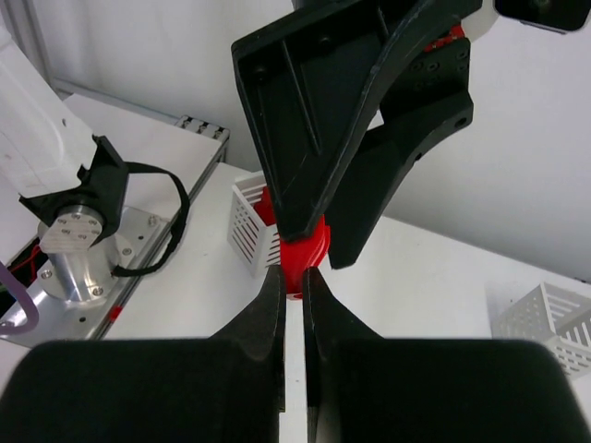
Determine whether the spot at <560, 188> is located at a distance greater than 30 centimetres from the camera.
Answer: Yep
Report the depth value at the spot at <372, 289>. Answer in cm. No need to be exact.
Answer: Approximately 50 centimetres
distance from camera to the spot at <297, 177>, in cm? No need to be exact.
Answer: Approximately 14 centimetres
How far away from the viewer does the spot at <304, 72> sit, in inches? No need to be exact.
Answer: Approximately 6 inches
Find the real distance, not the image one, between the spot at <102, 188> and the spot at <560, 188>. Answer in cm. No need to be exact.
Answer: Approximately 68 centimetres
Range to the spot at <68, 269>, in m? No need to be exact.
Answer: Approximately 0.36 metres
